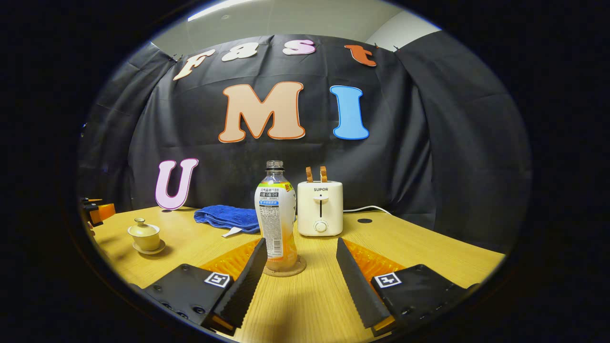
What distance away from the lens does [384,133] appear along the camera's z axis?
0.32 m

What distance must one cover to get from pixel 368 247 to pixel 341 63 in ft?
1.72

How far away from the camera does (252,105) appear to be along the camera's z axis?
33.3cm

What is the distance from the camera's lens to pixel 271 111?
1.097ft

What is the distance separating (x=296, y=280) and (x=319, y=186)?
0.14 metres

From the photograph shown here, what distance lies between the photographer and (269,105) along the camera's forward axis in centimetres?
33.4

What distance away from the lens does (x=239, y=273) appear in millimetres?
66

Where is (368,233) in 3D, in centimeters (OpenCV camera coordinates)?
(9.6, 10.2, 20.6)

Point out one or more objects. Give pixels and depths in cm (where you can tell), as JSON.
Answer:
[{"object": "wooden table", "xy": [419, 242], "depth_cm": 14.5}, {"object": "uncapped water bottle", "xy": [276, 219]}, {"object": "folded blue towel", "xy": [228, 217], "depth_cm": 25.1}, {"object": "white toaster", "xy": [320, 207], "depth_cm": 20.1}, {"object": "round coaster", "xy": [285, 267], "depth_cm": 11.6}, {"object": "pale teacup", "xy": [144, 233]}]

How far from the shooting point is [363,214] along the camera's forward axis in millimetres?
315

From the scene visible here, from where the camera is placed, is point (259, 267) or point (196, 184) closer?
point (259, 267)

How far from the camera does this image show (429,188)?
0.28 metres

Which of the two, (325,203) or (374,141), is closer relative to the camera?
(325,203)

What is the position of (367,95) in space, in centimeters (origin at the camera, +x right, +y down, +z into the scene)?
(16.4, -23.9, 32.9)

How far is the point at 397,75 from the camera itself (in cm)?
31.2

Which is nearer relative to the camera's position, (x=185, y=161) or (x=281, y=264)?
(x=281, y=264)

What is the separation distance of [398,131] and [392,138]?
3.0 cm

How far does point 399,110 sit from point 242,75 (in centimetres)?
45.9
